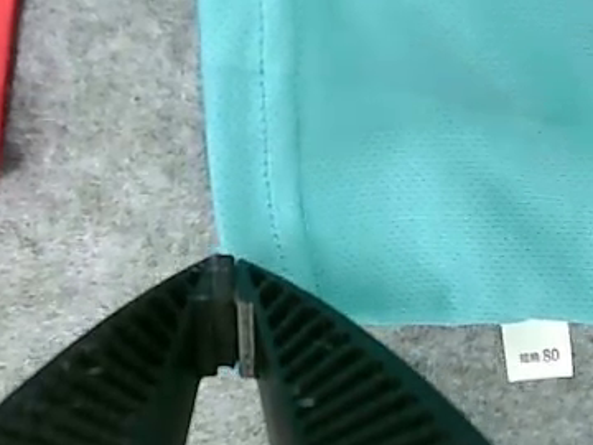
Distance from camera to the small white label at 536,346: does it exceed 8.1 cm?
Yep.
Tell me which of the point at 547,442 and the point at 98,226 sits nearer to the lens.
The point at 98,226.
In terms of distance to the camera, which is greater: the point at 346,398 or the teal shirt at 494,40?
The teal shirt at 494,40.
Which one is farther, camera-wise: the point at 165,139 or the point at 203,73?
The point at 165,139.
